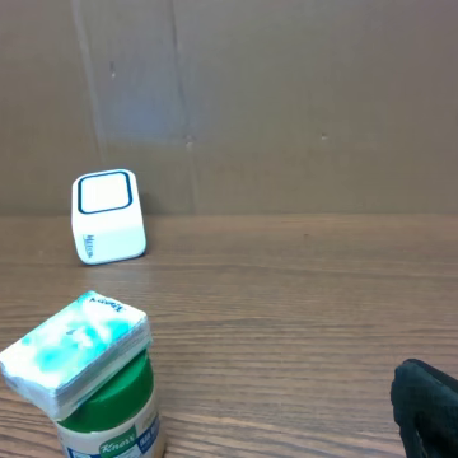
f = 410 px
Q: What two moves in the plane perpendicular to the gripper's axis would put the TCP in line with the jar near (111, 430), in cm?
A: left 4.9 centimeters; down 13.1 centimeters
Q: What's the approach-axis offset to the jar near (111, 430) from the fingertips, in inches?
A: about 3.6 inches
